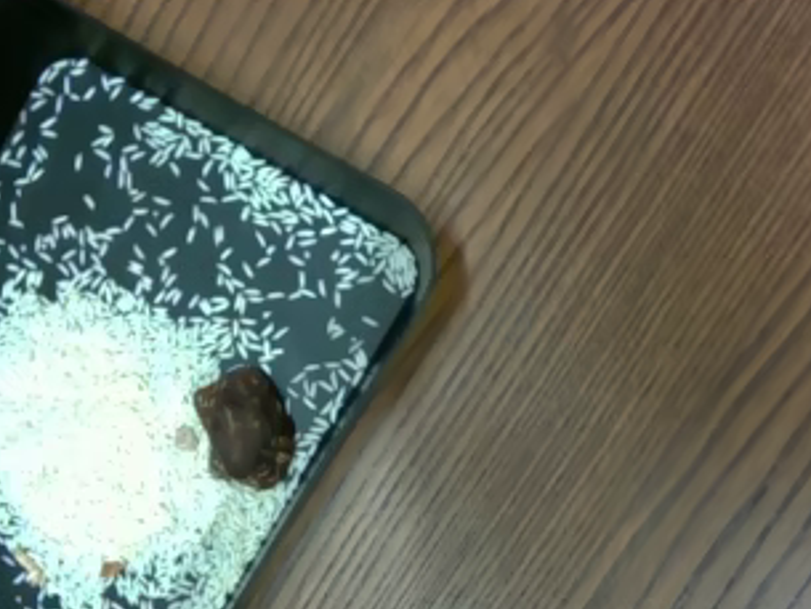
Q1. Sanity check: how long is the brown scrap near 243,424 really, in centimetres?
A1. 4.4 cm.

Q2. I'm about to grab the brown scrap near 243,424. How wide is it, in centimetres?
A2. 3.1 cm.

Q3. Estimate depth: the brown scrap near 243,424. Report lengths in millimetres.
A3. 303 mm.

